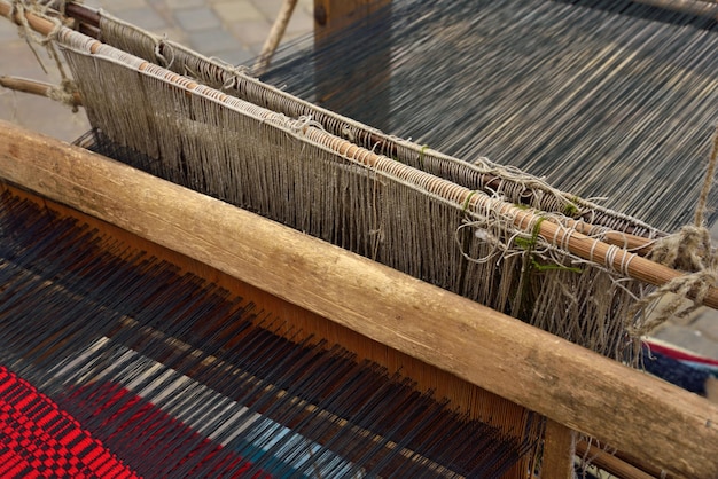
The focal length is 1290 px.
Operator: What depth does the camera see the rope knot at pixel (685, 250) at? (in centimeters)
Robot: Approx. 103.8 cm
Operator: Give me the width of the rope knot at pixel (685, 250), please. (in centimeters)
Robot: Approx. 5.0 cm
